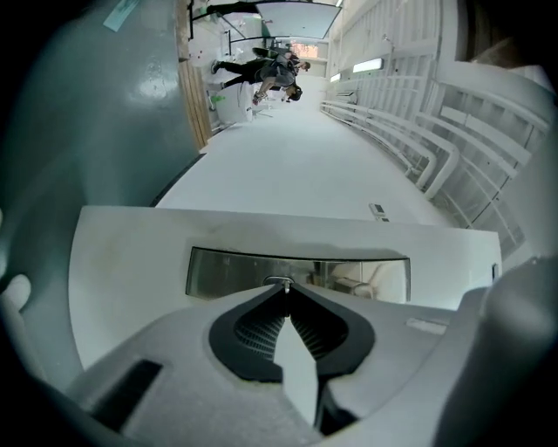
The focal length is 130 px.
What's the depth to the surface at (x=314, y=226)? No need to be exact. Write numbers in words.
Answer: Seven inches
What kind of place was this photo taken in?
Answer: It was taken indoors, in a room with pale walls and lights overhead.
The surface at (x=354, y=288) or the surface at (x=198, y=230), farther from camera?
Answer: The surface at (x=198, y=230)
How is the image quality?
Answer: Wide-angle distortion, dark corners, somewhat soft
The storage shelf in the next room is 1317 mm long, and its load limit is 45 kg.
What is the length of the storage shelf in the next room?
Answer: 1317 mm
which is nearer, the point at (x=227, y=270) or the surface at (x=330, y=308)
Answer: The surface at (x=330, y=308)
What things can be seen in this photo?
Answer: Gripper jaws, a white door with a window, people, ceiling lights
